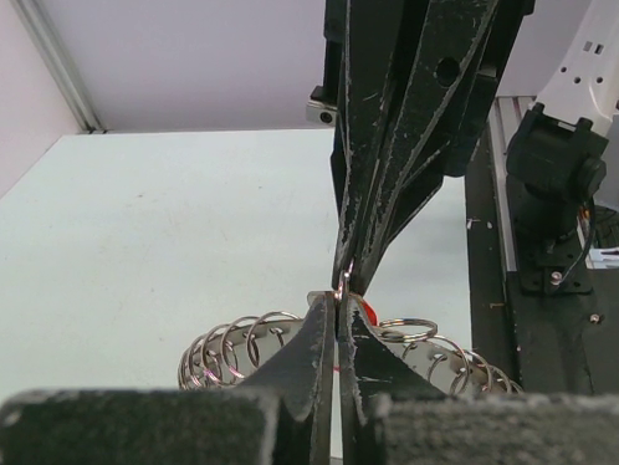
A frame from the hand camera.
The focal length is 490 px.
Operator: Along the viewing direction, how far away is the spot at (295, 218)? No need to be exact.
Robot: 0.64 metres
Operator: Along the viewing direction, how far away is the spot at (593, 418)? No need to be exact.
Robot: 0.03 metres
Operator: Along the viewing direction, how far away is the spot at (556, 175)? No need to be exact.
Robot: 0.46 metres
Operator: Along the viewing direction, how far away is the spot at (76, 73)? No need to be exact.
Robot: 0.91 metres
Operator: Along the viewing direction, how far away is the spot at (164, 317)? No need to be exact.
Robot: 0.55 metres
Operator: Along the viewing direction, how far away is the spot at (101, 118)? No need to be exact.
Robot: 0.97 metres
